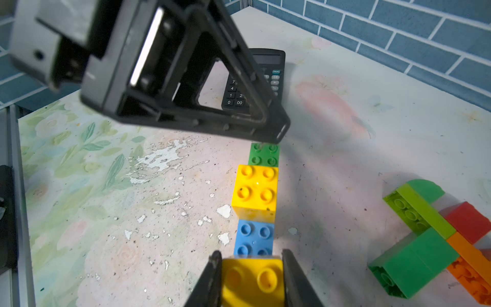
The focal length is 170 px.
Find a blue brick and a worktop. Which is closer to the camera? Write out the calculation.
Blue brick: pixel (254, 237), depth ~ 12.6 cm
Worktop: pixel (106, 226), depth ~ 26.1 cm
Comparison: 12.6 < 26.1
Answer: blue brick
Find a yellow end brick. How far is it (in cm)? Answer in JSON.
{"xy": [252, 285], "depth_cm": 7.9}
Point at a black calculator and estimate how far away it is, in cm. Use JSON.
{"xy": [268, 59], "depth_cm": 38.2}
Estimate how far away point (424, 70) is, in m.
0.37
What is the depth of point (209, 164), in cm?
30.2
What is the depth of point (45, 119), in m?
0.39
